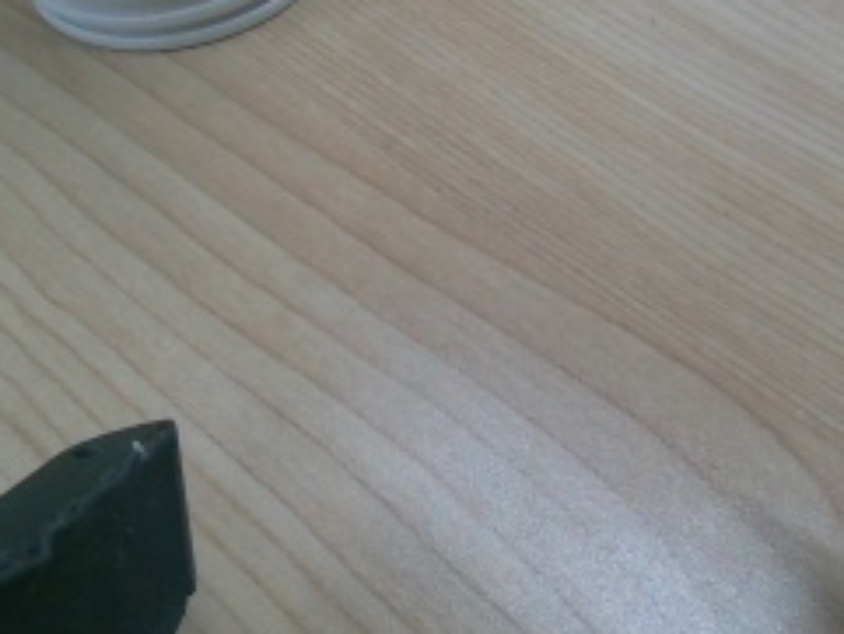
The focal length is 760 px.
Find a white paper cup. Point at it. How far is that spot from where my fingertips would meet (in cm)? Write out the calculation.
Where the fingertips would meet: pixel (552, 443), depth ≈ 11.2 cm
White paper cup: pixel (141, 15), depth ≈ 16.3 cm
Forward = object depth - fingertip depth = 16.3 - 11.2 = 5.1 cm
Right of the fingertips ≈ -8.4 cm
Down from the fingertips ≈ -8.9 cm
Straight-line distance = sqrt(forward^2 + right^2 + down^2) = sqrt(5.1^2 + (-8.4)^2 + (-8.9)^2) = 13.3 cm
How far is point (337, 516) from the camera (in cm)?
11.7
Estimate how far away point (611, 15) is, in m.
0.173
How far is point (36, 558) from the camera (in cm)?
6.1
